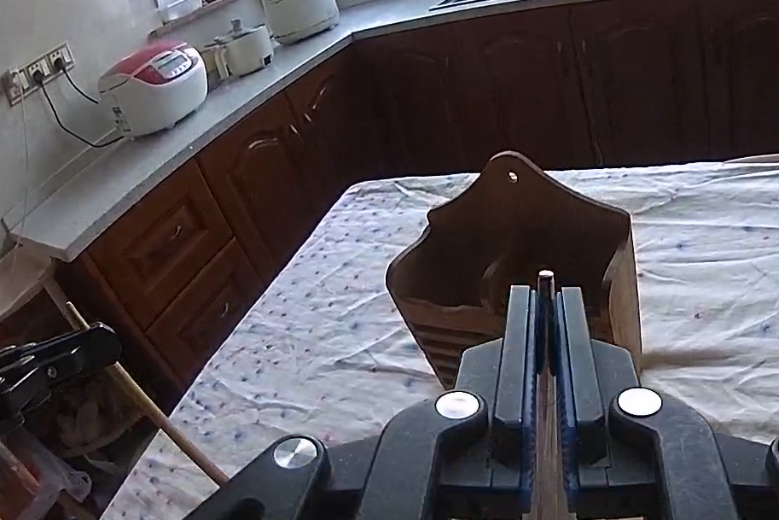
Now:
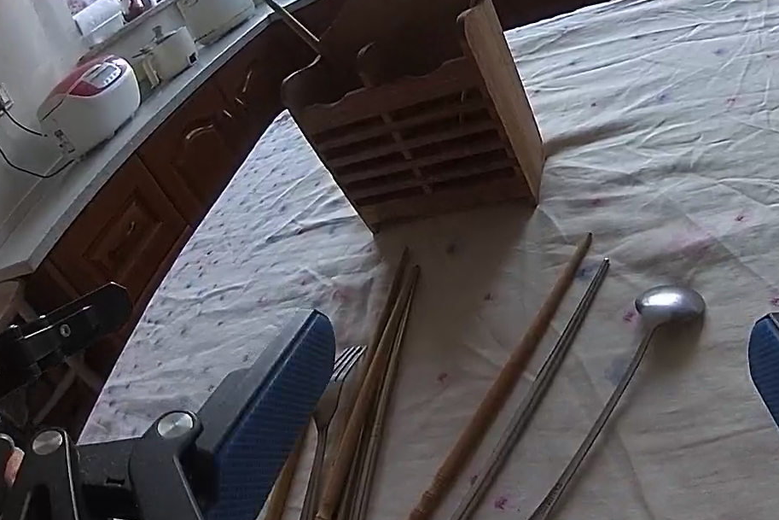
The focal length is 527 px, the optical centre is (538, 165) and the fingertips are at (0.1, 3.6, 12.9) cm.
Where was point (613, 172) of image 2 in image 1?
[705, 415]
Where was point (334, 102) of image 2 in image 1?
[446, 307]
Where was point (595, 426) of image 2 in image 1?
out of view
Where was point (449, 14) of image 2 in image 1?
[583, 248]
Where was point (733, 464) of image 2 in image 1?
out of view
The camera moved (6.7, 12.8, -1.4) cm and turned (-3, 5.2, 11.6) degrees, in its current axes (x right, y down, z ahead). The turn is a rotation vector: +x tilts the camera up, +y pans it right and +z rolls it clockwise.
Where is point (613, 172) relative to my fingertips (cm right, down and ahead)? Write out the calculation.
In image 1: (705, 415)
Lens distortion: too large to triangulate
Depth by eye ≈ 35.8 cm
Right of the camera = (x − centre x) × depth / focal length = (613 − 538) × 35.8 / 527 = 5.1 cm
Down from the camera = (y − centre y) × depth / focal length = (172 − 165) × 35.8 / 527 = 0.5 cm
From the fingertips = (right, down, depth) − fingertips = (5.1, 0.5, 35.8) − (0.1, 3.6, 12.9) = (5.0, -3.1, 22.9) cm
Between the fingers? no
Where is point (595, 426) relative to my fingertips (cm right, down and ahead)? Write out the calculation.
In image 1: out of view, so can't triangulate
Depth by eye ≈ 21.4 cm
Right of the camera ≈ 2.6 cm
Down from the camera ≈ 11.7 cm
From the fingertips = (right, down, depth) − fingertips = (2.6, 11.7, 21.4) − (0.1, 3.6, 12.9) = (2.5, 8.1, 8.5) cm
Between the fingers? no
